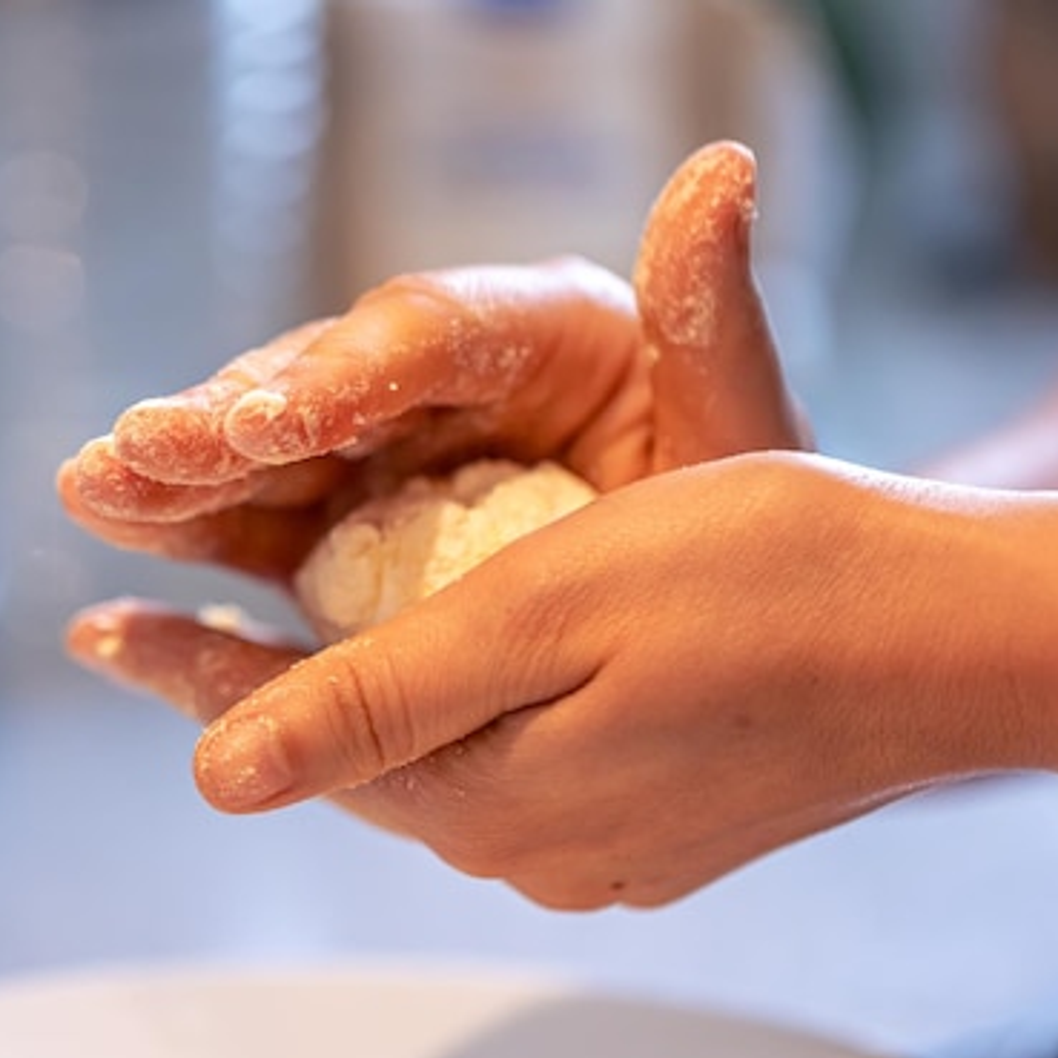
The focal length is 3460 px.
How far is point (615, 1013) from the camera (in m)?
0.643
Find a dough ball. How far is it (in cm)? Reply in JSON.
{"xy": [428, 540], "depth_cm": 55.8}
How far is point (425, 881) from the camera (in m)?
0.757
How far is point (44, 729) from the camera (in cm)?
83.1
